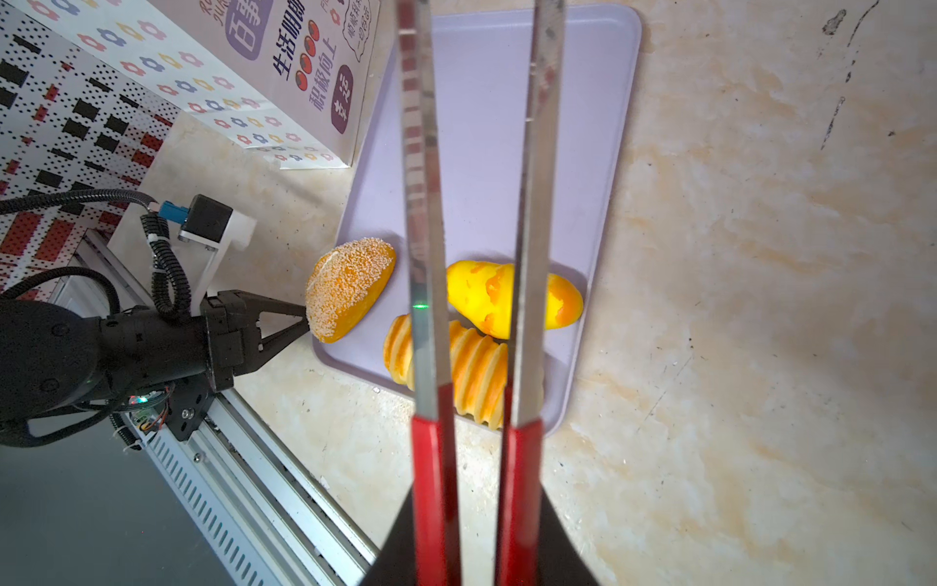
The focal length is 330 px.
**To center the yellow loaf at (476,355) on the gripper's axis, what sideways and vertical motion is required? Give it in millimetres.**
Right: 4 mm and down: 76 mm

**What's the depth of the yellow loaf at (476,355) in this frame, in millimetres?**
262 mm

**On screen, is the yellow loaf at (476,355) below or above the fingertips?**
Above

